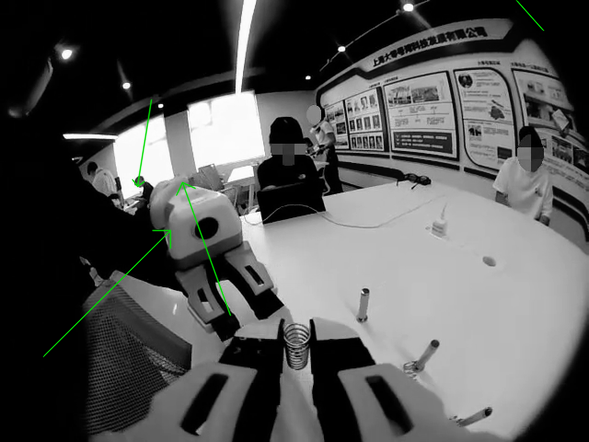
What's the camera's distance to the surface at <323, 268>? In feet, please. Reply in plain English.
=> The surface at <323, 268> is at a depth of 1.3 feet.
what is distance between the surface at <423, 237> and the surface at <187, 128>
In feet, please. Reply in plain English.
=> The estimated distance from the surface at <187, 128> to the surface at <423, 237> is 16.4 feet.
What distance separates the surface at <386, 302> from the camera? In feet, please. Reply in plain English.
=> Seen from the camera, the surface at <386, 302> lies at a depth of 0.9 feet.
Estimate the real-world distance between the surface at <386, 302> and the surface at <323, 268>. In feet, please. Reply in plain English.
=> The surface at <323, 268> lies at a distance from the surface at <386, 302> of about 0.5 feet.
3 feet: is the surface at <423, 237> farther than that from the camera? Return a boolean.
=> False
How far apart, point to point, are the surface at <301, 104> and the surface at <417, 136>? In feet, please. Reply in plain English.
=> The estimated distance from the surface at <417, 136> to the surface at <301, 104> is 11.0 feet.
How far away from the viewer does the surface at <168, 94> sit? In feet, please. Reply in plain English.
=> In this image, the depth of the surface at <168, 94> is roughly 8.8 feet.
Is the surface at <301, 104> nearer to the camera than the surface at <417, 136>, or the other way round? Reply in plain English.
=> Of the surface at <301, 104> and the surface at <417, 136>, the one nearer the lens is the surface at <417, 136>.
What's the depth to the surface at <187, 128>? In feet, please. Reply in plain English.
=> The camera is separated from the surface at <187, 128> by 12.0 feet.
